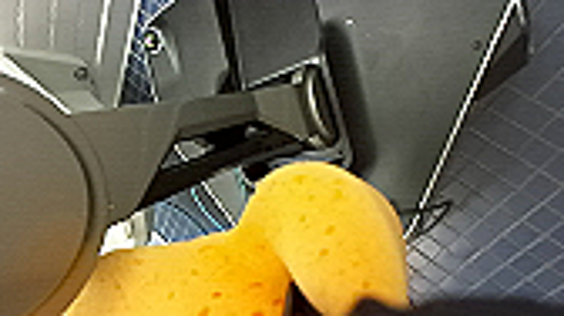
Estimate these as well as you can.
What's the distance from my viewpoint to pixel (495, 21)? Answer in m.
0.34 m
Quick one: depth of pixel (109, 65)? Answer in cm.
105 cm
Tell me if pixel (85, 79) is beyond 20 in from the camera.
yes
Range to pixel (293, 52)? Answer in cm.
51 cm
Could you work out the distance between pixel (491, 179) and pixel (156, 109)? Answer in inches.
29 in
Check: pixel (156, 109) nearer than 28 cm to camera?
yes
